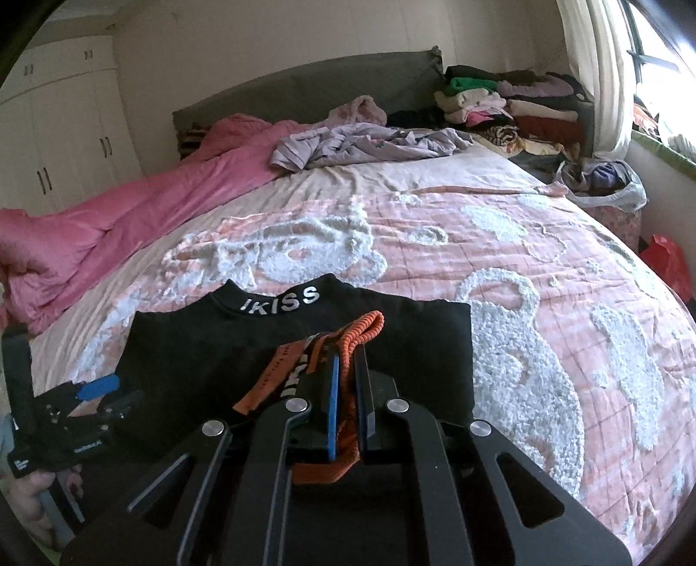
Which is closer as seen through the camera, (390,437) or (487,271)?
(390,437)

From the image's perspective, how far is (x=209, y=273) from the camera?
40.0cm

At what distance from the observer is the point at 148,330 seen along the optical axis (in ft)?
0.82

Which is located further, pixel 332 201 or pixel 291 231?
pixel 332 201

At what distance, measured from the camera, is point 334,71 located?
4.722ft

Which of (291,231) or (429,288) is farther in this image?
(291,231)

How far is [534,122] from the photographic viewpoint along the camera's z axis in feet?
3.43

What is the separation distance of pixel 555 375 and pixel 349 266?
267mm

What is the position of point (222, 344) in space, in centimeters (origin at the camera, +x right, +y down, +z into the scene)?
(-12.9, 6.3, 25.1)

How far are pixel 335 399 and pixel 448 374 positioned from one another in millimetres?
127

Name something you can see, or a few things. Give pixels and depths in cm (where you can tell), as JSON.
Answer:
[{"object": "crumpled pink duvet", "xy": [130, 208], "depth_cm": 70.2}, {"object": "black knit sweater", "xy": [278, 348]}]

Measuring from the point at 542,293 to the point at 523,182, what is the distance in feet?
1.47

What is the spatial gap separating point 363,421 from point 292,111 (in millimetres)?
1929

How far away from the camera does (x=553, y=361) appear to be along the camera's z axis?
0.18 metres

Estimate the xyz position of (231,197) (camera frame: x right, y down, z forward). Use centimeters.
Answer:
(-37.8, -27.7, 78.1)

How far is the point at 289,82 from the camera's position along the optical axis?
1.49 metres

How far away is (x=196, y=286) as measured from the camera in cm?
37.9

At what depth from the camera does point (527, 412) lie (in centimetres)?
15.0
